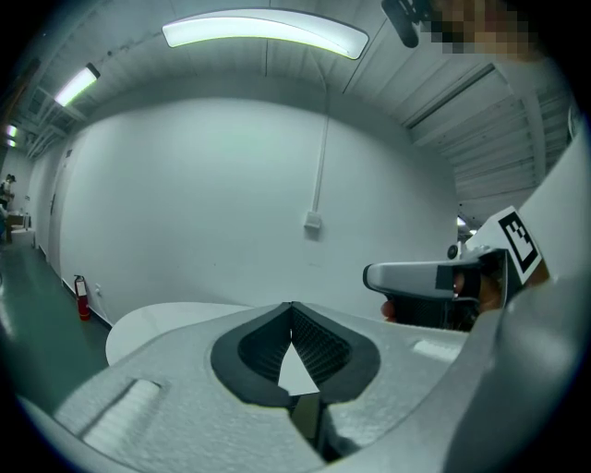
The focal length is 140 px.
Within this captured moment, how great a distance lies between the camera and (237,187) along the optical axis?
2.570 ft

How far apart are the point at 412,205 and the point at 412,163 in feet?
1.489

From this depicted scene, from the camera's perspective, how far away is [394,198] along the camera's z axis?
965mm

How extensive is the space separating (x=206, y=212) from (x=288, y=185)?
1.729ft

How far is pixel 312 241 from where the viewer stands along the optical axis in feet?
2.780

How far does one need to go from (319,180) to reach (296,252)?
0.485 metres

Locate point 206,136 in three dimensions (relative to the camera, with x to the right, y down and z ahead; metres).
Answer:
(-0.609, -0.680, 0.749)

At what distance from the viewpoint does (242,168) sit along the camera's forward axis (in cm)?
78.8

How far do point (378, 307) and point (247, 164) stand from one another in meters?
1.388

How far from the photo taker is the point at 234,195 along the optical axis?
0.779 meters

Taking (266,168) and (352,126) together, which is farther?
(352,126)

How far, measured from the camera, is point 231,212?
0.776 m

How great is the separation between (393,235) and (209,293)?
1.363 meters

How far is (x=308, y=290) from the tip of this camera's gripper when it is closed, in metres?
0.792

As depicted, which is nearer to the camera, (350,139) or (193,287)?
(193,287)

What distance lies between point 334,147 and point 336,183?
0.286 m

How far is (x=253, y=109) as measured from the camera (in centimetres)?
80.1

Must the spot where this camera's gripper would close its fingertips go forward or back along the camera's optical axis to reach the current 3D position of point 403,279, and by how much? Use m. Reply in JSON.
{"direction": "back", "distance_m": 0.022}

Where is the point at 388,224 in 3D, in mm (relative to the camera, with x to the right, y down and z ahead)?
(715, -73, 946)

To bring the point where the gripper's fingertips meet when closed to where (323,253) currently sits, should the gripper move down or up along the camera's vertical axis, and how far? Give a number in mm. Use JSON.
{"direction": "down", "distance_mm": 67}

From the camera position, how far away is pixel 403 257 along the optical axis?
3.184 feet

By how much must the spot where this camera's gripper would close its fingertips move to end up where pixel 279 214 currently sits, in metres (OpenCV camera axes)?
(-0.099, -0.171, 0.709)

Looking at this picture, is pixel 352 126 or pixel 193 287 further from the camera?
pixel 352 126

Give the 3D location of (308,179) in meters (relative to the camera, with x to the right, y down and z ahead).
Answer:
(0.091, -0.350, 0.852)

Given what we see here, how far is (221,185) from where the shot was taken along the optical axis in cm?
76.7
